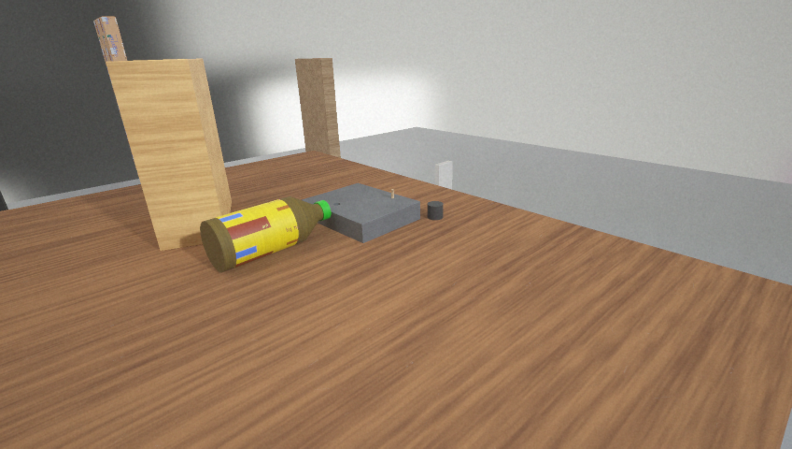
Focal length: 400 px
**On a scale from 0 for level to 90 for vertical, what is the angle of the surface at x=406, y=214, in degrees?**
90

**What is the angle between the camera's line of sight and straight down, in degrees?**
67

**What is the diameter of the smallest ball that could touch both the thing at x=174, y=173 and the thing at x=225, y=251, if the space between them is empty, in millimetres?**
48

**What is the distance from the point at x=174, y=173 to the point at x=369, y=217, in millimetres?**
278

